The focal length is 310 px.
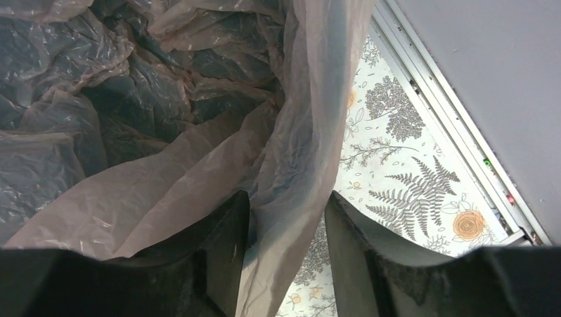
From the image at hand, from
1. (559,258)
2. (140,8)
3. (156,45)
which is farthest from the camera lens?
(156,45)

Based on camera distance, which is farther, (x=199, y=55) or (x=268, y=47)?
(x=199, y=55)

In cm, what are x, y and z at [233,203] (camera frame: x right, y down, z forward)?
(-1.9, 1.8, 12.1)

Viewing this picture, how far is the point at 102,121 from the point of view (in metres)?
0.257

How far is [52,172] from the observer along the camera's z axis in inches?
7.57

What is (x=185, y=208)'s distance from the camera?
0.161 m

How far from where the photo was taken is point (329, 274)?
41.6cm

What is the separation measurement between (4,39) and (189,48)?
0.118m

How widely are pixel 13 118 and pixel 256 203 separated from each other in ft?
0.651

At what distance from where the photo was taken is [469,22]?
0.312m

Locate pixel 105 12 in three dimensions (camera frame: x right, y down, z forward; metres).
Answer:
(-0.135, -0.113, 0.236)

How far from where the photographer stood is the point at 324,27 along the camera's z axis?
115 mm

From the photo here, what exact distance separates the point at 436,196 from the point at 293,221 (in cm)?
33.9

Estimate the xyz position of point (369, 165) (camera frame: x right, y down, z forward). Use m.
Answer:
(0.118, 0.010, 0.402)

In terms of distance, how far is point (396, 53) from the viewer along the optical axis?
392 mm

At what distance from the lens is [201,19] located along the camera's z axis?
231mm

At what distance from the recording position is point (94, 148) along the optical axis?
0.764 feet

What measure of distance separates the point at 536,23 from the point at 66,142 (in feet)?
1.235

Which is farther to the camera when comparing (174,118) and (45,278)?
(174,118)

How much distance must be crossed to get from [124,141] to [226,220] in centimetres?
20.1

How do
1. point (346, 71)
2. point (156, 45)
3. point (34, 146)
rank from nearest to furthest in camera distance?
point (346, 71) < point (34, 146) < point (156, 45)

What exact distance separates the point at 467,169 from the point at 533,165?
0.071 meters
